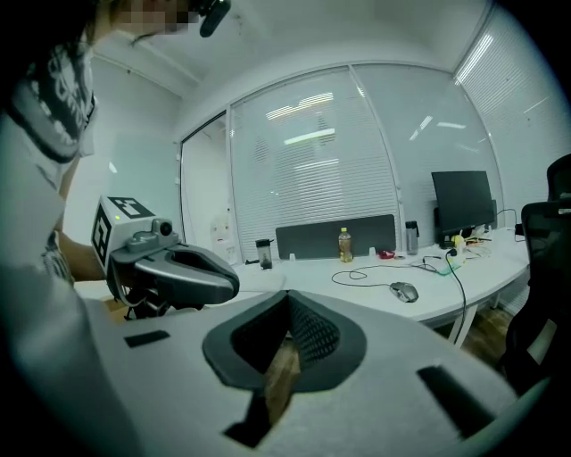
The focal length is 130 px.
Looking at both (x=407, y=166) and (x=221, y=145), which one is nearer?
(x=407, y=166)

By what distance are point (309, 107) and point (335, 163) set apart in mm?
547

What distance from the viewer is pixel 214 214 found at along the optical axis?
2.309 meters

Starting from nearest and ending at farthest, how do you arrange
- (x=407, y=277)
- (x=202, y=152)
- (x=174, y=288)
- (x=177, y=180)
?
(x=174, y=288), (x=407, y=277), (x=177, y=180), (x=202, y=152)

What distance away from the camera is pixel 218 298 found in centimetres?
10.9

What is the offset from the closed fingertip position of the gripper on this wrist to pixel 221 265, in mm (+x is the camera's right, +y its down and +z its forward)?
(-64, -9, 29)

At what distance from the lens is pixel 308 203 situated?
3.047ft

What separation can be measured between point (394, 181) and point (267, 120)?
3.664 ft

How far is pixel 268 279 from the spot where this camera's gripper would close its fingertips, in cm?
62.4

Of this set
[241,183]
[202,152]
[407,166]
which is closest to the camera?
[407,166]

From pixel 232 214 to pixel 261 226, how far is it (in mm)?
312

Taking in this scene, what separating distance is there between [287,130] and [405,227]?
1.106m

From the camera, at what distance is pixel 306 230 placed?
91.0cm

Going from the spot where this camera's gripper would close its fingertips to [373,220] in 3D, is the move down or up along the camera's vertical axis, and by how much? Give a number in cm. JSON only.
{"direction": "up", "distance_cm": 8.0}

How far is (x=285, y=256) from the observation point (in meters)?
0.973

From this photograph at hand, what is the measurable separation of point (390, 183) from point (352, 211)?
32.0 cm

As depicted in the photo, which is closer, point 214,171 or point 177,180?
point 177,180

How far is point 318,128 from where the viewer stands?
86.9 cm

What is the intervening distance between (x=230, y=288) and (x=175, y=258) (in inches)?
3.37

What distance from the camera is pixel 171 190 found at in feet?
4.457

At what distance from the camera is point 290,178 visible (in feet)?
3.155

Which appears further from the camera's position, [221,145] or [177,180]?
[221,145]

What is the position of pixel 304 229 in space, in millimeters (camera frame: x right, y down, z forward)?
(123, 32, 914)

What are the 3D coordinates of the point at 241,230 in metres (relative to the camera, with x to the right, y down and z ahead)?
(-0.391, 0.048, 1.127)

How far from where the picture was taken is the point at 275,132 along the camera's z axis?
3.211ft

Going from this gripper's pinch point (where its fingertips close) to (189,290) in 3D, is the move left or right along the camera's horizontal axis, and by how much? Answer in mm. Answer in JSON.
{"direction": "left", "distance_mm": 79}

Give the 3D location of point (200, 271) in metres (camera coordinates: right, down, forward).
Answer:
(-0.083, 0.045, 0.113)
